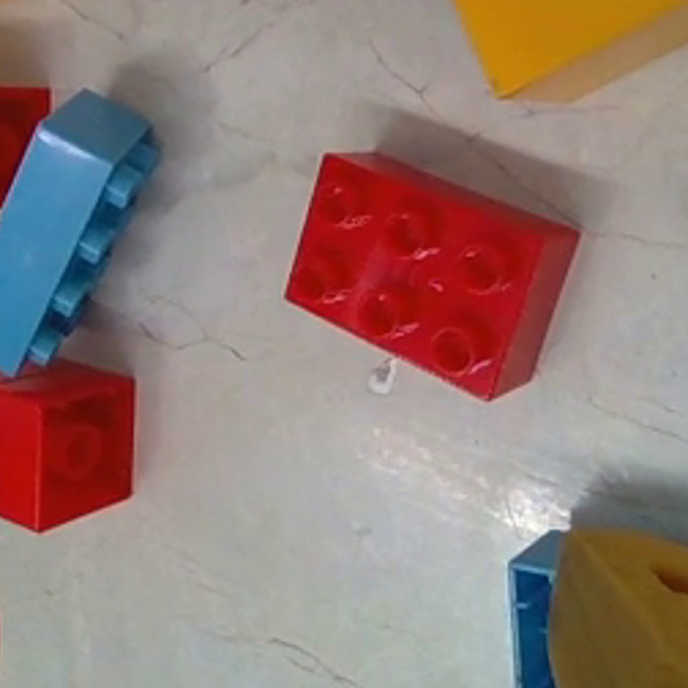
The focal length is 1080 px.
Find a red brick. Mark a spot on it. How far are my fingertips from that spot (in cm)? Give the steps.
Where the fingertips would meet: at (269, 593), depth ≈ 9.3 cm
Red brick: at (432, 268), depth ≈ 19.9 cm
Forward = object depth - fingertip depth = 19.9 - 9.3 = 10.6 cm
Right of the fingertips ≈ 3.2 cm
Down from the fingertips ≈ -2.0 cm
Straight-line distance = sqrt(forward^2 + right^2 + down^2) = sqrt(10.6^2 + 3.2^2 + (-2.0)^2) = 11.3 cm
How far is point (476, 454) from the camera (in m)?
0.215
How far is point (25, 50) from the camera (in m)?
0.290
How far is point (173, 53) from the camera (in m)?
0.259
